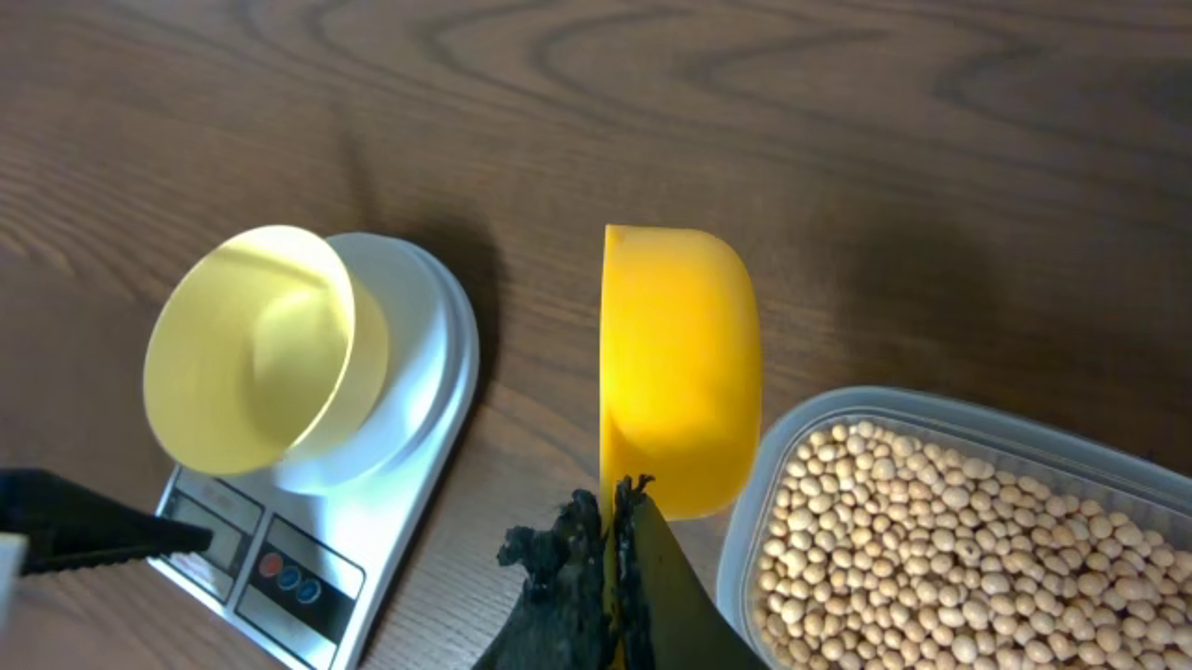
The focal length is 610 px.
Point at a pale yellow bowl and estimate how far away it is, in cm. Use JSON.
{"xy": [267, 360], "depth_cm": 32.4}
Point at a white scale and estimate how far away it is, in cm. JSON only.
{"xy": [311, 520], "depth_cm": 30.9}
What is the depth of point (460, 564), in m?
0.30
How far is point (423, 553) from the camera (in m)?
0.31
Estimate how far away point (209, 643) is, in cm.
32.8
